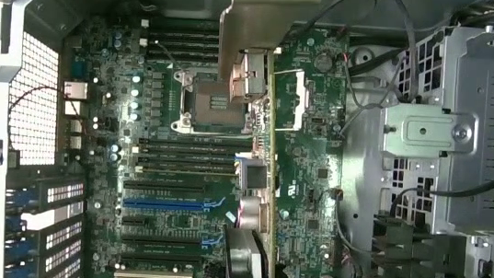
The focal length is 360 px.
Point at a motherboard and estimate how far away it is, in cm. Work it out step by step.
Location: (162, 140)
Edges: (80, 161), (340, 168)
Size in the image = √((340 - 80)² + (168 - 161)²) = 260 px
Actual size ≈ 29.3 cm
Distance = focal length · actual size / size in the image = 360 · 29.3 / 260 = 40.6 cm
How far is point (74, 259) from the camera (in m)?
0.38
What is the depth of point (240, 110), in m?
0.40
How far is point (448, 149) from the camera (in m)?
0.33
